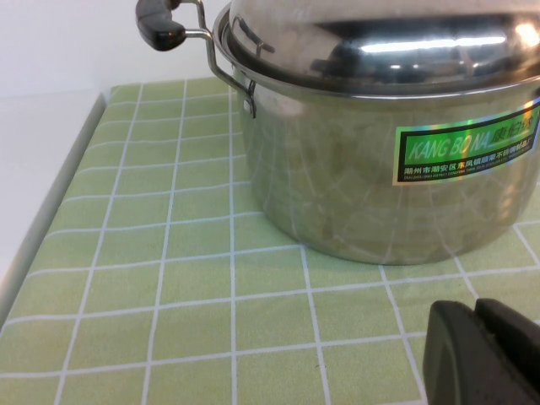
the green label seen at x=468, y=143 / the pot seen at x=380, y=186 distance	5.1 cm
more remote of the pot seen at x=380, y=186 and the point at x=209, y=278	the point at x=209, y=278
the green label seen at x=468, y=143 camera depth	27.1 cm
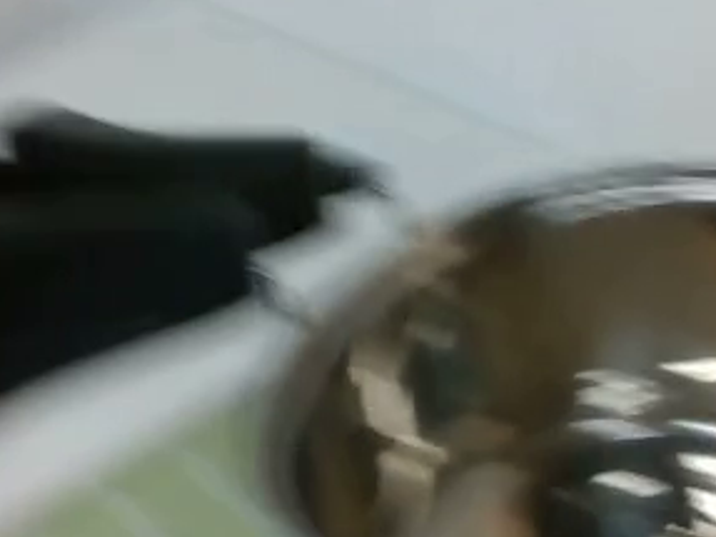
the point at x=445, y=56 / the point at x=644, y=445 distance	34.7 cm
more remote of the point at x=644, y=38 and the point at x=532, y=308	the point at x=644, y=38
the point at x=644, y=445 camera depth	61.9 cm
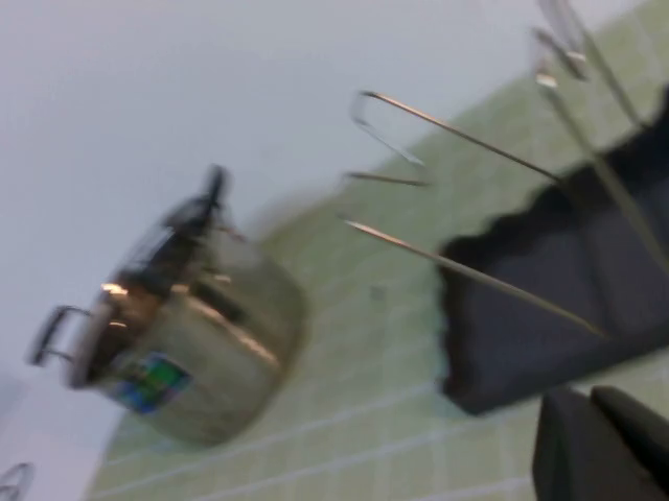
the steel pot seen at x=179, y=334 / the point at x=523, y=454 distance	29.1 cm
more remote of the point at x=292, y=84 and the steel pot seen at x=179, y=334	the point at x=292, y=84
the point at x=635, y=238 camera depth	38.6 cm
